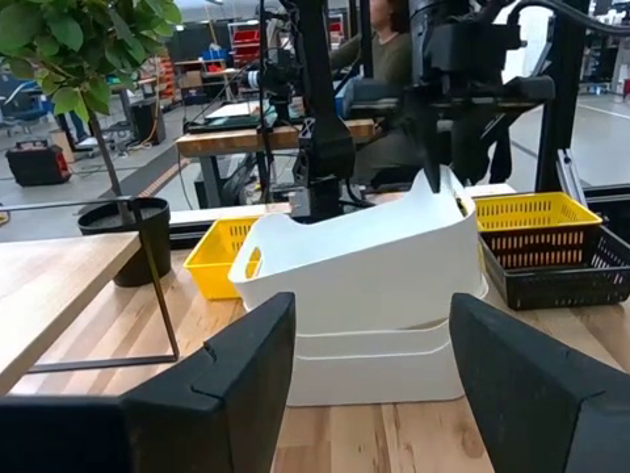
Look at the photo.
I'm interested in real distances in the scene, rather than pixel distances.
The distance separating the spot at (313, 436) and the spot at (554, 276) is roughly 29.4 centimetres.
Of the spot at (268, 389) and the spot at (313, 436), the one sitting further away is the spot at (313, 436).
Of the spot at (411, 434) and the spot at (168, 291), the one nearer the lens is the spot at (411, 434).
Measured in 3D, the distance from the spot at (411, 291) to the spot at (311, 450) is 15.1 centimetres.
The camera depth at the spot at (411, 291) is 30.6 centimetres.
